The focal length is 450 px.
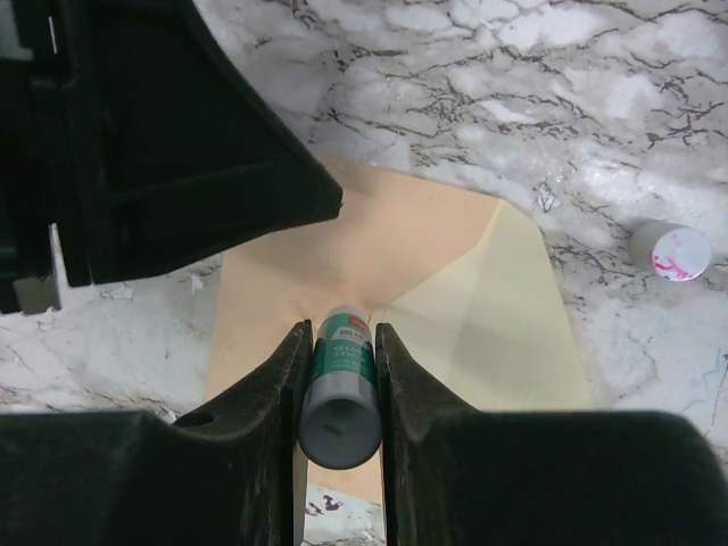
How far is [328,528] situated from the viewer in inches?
9.31

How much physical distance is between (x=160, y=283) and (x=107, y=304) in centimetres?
3.5

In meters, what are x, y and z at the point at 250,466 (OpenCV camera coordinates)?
(-0.017, 0.028, 0.065)

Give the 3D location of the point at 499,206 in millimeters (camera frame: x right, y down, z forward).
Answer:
(54, -28, 182)

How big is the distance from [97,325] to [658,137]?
0.886ft

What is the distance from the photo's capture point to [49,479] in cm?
3.1

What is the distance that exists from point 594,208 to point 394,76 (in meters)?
0.10

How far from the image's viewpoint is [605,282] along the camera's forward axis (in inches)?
7.16

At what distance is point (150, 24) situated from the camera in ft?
0.31

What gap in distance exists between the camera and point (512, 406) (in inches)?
7.94

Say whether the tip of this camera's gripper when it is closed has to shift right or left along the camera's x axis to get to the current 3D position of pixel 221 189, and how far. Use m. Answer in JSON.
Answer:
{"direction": "left", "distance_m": 0.036}

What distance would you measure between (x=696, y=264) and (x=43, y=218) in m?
0.20

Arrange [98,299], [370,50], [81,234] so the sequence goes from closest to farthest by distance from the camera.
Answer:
[81,234]
[370,50]
[98,299]

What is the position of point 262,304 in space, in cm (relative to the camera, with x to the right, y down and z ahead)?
(-5.0, 1.3, 21.1)

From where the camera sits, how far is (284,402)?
0.294 ft

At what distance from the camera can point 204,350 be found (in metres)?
0.22

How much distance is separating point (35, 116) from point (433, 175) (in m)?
0.13

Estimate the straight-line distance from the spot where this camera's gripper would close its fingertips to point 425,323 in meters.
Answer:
0.06

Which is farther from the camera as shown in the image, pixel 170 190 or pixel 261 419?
pixel 170 190

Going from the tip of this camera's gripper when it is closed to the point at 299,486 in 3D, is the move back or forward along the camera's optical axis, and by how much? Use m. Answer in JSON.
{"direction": "back", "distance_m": 0.041}

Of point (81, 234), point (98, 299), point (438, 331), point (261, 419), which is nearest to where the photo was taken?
point (261, 419)

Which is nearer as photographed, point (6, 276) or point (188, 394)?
point (6, 276)

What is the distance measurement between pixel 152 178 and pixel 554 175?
0.14 m

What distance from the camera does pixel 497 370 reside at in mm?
198

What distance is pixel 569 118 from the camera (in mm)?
169

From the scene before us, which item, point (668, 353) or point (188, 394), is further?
point (188, 394)

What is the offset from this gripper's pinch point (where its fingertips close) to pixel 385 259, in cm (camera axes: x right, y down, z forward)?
(1.3, -2.7, 4.6)
